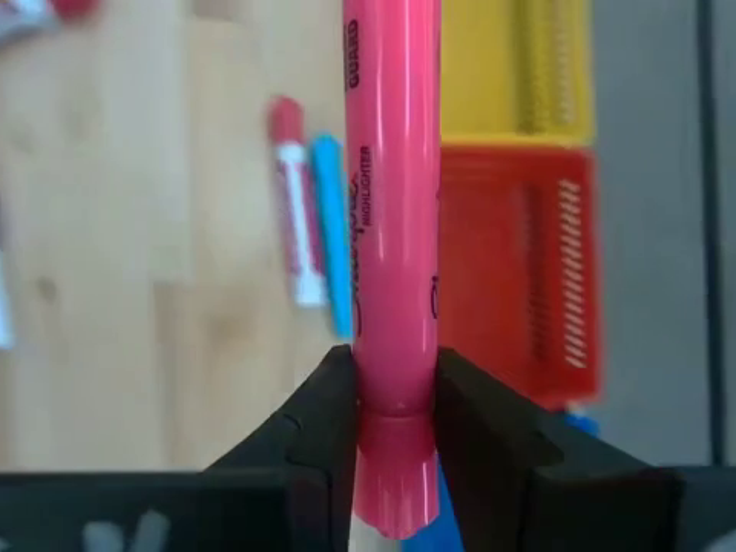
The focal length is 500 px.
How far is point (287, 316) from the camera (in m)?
0.300
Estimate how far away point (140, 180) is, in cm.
27.2
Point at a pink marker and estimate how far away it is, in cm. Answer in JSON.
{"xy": [390, 25], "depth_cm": 8.4}
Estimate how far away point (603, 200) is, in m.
1.457
